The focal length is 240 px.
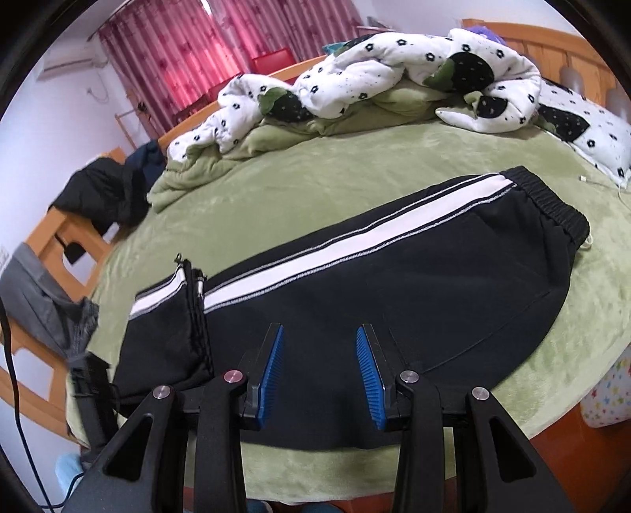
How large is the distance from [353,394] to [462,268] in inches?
6.75

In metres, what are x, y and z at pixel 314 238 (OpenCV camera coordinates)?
(-0.008, -0.044, 0.348)

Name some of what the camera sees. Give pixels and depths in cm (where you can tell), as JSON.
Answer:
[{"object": "waistband", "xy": [552, 205]}, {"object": "black pants", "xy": [414, 284], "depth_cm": 24.7}, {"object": "green bed", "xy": [315, 173], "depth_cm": 52.6}]

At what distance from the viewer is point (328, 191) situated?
1.499 ft

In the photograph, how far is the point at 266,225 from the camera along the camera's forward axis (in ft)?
1.475

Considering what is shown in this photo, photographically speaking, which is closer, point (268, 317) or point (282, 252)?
point (268, 317)

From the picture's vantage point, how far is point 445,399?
67mm

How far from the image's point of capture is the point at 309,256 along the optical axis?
0.333 metres

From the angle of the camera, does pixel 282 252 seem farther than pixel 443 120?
No

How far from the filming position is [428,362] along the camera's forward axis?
19.1cm

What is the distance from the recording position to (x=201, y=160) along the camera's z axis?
0.742 meters

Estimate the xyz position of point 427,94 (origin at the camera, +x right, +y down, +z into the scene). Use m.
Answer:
(0.292, -0.475, 0.487)

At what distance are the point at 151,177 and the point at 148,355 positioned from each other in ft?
3.270

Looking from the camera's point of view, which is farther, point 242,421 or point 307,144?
point 307,144

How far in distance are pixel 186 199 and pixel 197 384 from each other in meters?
0.748

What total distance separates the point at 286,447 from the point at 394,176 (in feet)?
1.479

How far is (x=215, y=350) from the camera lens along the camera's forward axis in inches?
11.35

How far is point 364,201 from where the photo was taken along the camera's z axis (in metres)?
0.399
